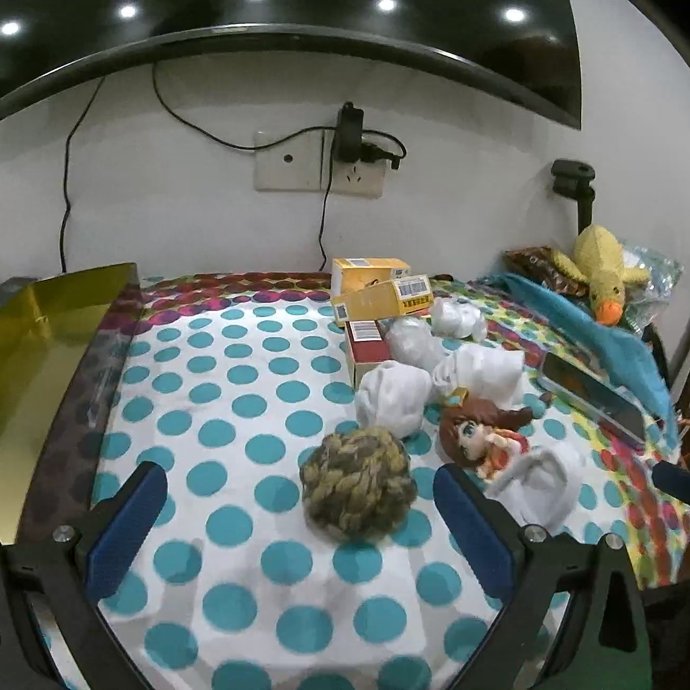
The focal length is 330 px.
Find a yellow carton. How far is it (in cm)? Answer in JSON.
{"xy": [400, 295], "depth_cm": 24.7}
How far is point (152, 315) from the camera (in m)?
0.333
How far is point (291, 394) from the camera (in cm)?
23.7
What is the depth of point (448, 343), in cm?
30.7
